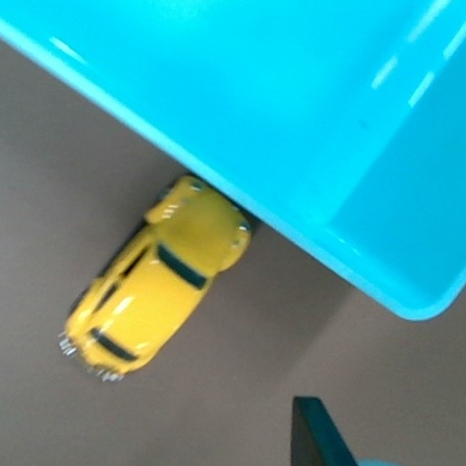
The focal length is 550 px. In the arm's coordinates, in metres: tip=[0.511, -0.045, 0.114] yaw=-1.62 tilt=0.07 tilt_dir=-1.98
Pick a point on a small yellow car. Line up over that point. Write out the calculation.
Small yellow car: at (192, 235)
Where the gripper would land: (134, 305)
Offset right in the picture ≈ 0.028 m
Offset up in the picture ≈ 0.031 m
Picture right, in the arm's axes = (cos(yaw), sin(yaw)) = (cos(-1.62), sin(-1.62)) = (-0.049, -0.999)
Picture up, in the arm's axes = (-sin(yaw), cos(yaw)) = (0.999, -0.049)
Move = offset right × picture right + offset up × picture up = 0.028 × (-0.049, -0.999) + 0.031 × (0.999, -0.049) = (0.030, -0.029) m
Target = tip + move = (0.511, -0.045) + (0.030, -0.029) = (0.541, -0.074) m
Length of the move = √(0.030² + (-0.029)²) = 0.042 m
Lined up to begin with (within 0.02 m)? 0.042 ≥ 0.02, so no
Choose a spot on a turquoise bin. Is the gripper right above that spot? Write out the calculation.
Turquoise bin: at (373, 52)
Where the gripper would land: (134, 305)
Offset right in the picture ≈ 0.126 m
Offset up in the picture ≈ 0.122 m
Picture right, in the arm's axes = (cos(yaw), sin(yaw)) = (cos(-1.62), sin(-1.62)) = (-0.049, -0.999)
Picture up, in the arm's axes = (-sin(yaw), cos(yaw)) = (0.999, -0.049)
Move = offset right × picture right + offset up × picture up = 0.126 × (-0.049, -0.999) + 0.122 × (0.999, -0.049) = (0.116, -0.132) m
Target = tip + move = (0.511, -0.045) + (0.116, -0.132) = (0.627, -0.177) m
Length of the move = √(0.116² + (-0.132)²) = 0.176 m
Lined up (within 0.02 m)? 0.176 ≥ 0.02, so no
